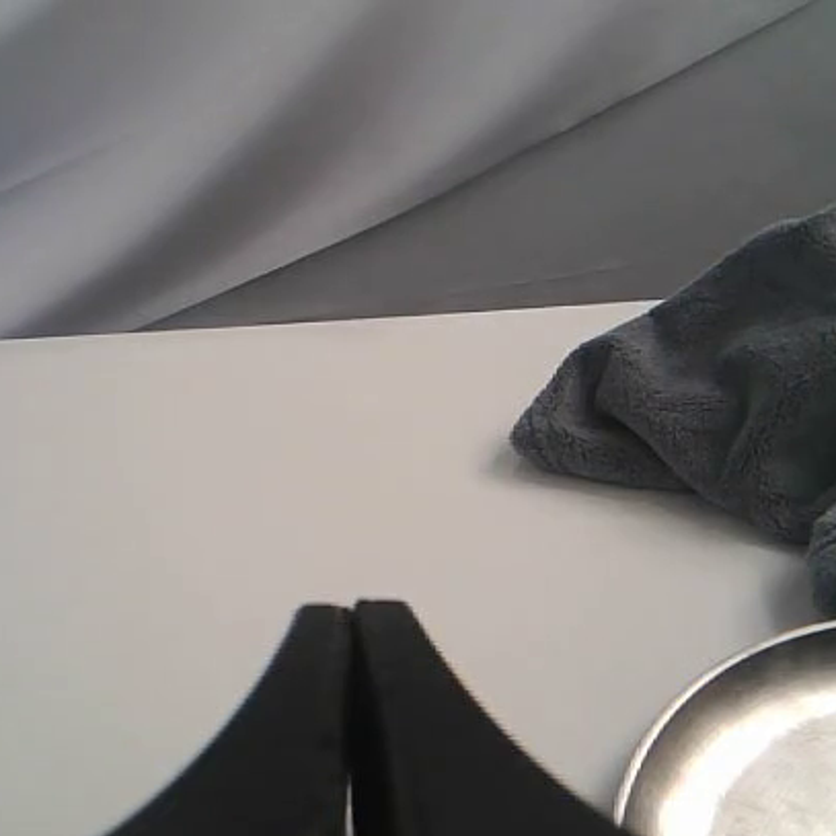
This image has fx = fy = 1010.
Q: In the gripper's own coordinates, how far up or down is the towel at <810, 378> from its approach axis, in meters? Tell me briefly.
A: Go 0.05 meters down.
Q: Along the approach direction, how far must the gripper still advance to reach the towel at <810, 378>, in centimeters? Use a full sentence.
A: The approach-axis offset between the TCP and the towel at <810, 378> is 31 centimeters.
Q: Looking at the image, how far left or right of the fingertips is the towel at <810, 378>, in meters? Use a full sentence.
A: The horizontal offset in the image from the tool tip to the towel at <810, 378> is 0.19 meters to the right.
